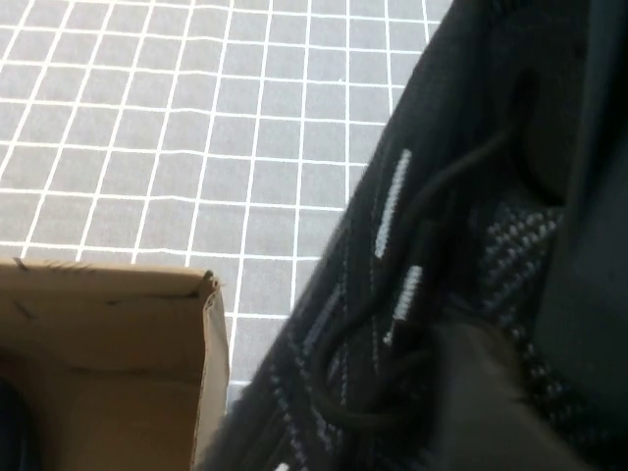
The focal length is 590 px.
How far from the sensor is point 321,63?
1.754 feet

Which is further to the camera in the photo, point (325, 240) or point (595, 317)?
point (325, 240)

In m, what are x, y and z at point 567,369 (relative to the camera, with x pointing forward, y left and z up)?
(0.077, -0.033, -0.016)

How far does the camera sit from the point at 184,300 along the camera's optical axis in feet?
0.962

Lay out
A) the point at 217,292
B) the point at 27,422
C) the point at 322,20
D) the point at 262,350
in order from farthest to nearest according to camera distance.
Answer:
1. the point at 322,20
2. the point at 262,350
3. the point at 27,422
4. the point at 217,292

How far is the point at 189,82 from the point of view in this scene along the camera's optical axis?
1.701 feet

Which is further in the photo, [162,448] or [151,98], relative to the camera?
[151,98]

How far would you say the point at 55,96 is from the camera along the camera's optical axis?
1.660 ft

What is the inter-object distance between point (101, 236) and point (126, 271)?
0.177 meters

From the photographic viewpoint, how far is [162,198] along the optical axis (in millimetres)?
454

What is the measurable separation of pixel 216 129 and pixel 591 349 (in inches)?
17.59

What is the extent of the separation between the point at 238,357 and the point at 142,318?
0.095m

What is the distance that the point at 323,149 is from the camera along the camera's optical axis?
1.583 feet

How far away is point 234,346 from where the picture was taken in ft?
1.292

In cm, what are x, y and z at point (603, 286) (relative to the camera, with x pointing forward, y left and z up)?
(7.2, -3.5, -0.4)

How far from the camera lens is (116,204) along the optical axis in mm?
451

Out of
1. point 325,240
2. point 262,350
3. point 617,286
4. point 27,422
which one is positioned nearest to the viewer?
point 617,286

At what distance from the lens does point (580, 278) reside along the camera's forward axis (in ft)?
0.246

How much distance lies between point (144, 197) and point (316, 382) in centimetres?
39.3

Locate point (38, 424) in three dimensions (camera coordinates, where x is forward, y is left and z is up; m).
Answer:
(0.351, 0.159, -0.103)

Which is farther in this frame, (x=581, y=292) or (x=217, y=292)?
(x=217, y=292)

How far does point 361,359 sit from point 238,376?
0.301 meters

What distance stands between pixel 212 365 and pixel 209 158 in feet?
0.776
